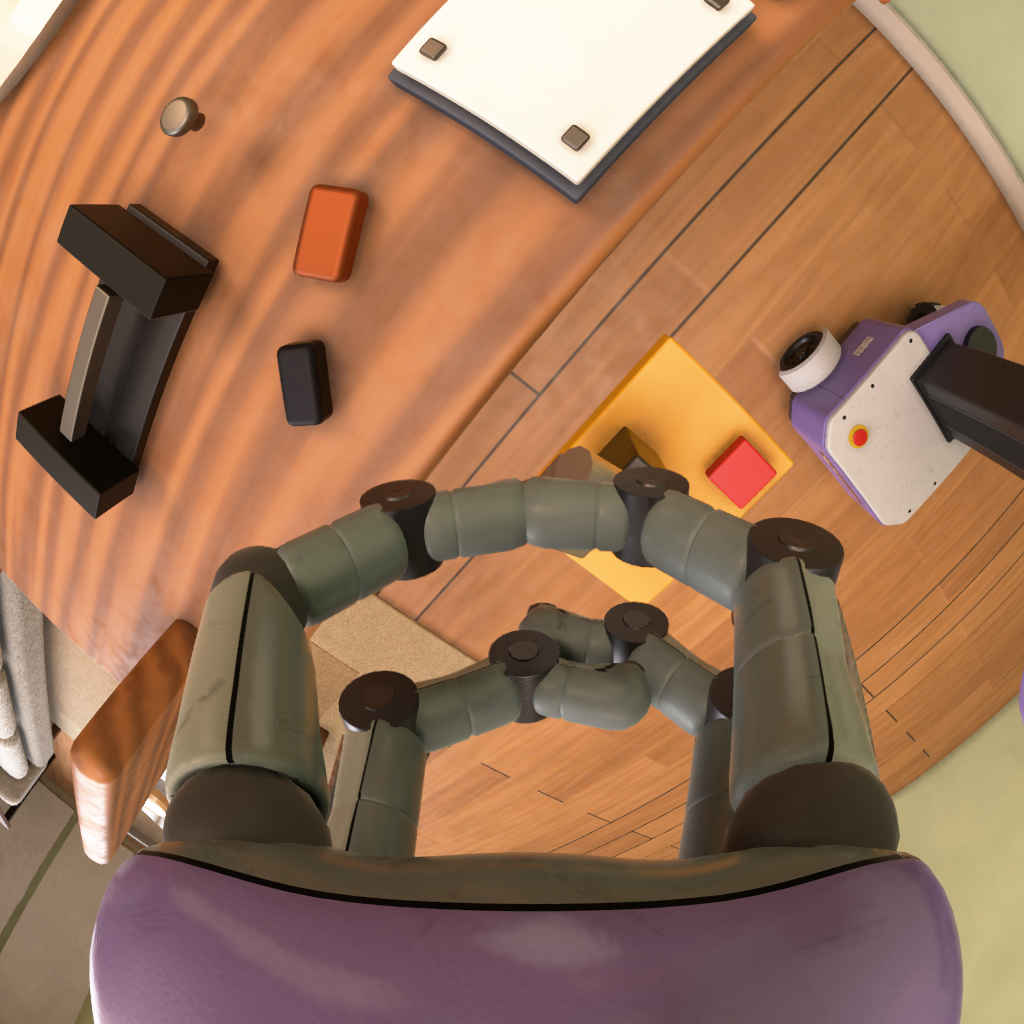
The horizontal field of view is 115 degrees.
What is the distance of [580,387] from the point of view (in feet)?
3.491

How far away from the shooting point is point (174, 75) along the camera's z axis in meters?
0.218

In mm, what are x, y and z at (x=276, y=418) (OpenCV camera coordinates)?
(-168, -67, 335)

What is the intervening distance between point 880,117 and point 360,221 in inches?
49.20

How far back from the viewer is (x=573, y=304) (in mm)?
987

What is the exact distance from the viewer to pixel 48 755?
1948 millimetres

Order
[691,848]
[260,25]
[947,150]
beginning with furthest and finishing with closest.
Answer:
[947,150] → [260,25] → [691,848]

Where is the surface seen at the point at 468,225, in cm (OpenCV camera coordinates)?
(-2.6, -17.1, 27.2)

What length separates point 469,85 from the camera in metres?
0.205

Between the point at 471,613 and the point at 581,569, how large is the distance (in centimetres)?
32.2

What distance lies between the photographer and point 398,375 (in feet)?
1.038

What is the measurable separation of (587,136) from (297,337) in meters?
0.220

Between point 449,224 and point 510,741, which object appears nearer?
point 449,224

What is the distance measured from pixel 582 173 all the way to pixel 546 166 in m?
0.027

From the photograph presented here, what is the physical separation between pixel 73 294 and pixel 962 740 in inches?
118.35

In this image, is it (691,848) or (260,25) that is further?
(260,25)

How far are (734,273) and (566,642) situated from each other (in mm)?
1062

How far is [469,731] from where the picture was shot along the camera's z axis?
102 millimetres

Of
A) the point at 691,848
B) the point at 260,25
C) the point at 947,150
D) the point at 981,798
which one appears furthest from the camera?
the point at 981,798

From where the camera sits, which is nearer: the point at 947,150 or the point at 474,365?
the point at 474,365

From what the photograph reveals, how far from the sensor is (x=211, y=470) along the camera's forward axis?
358 mm

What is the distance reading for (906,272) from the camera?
2.791 ft

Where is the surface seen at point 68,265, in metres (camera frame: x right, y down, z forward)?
(-0.380, -0.211, 0.284)
